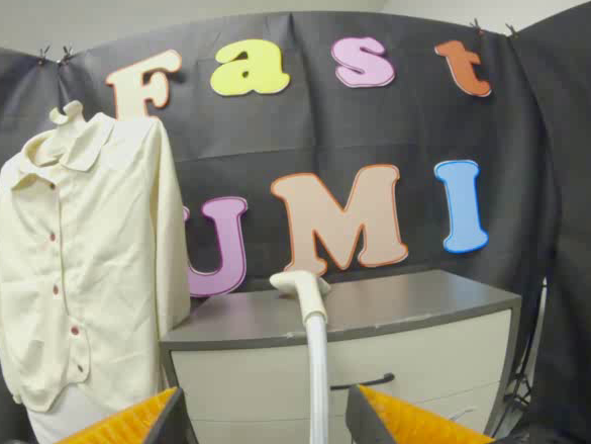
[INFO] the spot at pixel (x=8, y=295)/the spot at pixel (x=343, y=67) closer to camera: The spot at pixel (x=8, y=295)
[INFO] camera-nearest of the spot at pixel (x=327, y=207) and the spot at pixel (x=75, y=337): The spot at pixel (x=75, y=337)
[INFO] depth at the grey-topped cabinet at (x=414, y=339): 15.7 inches
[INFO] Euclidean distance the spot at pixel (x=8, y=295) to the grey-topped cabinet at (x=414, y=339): 28.1 inches
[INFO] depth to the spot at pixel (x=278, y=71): 36.2 inches
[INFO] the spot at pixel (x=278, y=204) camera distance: 34.9 inches
